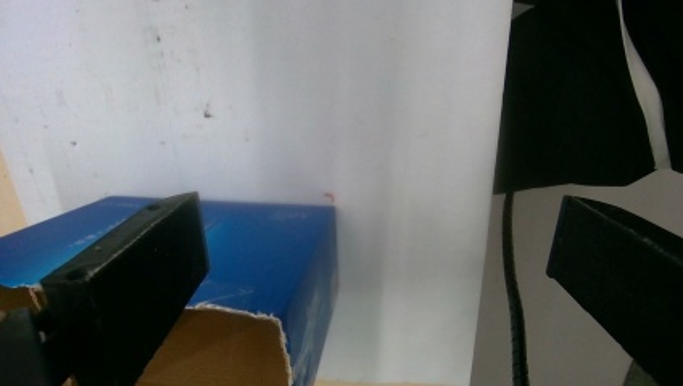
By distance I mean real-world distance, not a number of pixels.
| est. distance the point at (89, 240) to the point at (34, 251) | 3 cm |
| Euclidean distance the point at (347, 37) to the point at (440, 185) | 15 cm |
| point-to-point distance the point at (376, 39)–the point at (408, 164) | 11 cm |
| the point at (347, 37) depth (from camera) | 28 cm |
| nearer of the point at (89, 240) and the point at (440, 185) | the point at (89, 240) |
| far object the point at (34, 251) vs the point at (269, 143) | the point at (269, 143) |
